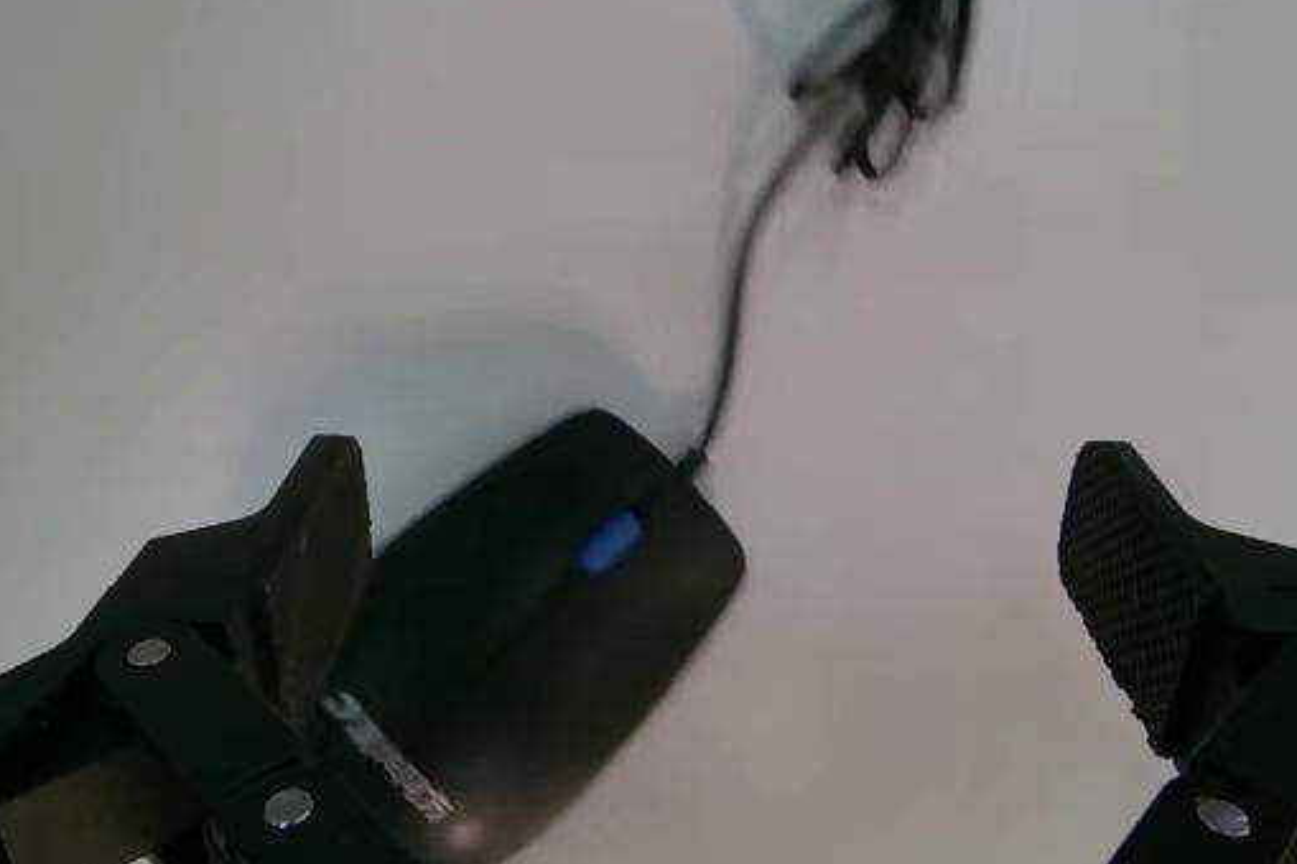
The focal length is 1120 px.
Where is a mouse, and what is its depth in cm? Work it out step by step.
Pixel: (556, 584)
Edges: (413, 522), (628, 736)
Span in the image = √((628 − 413)² + (736 − 522)²) = 303 px
Real span ≈ 5.8 cm
Depth = focal length × real span ÷ span in the image = 1120 × 5.8 ÷ 303 = 21.4 cm
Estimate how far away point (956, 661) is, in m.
0.238
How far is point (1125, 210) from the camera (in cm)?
27.0
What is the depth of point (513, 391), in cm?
24.1
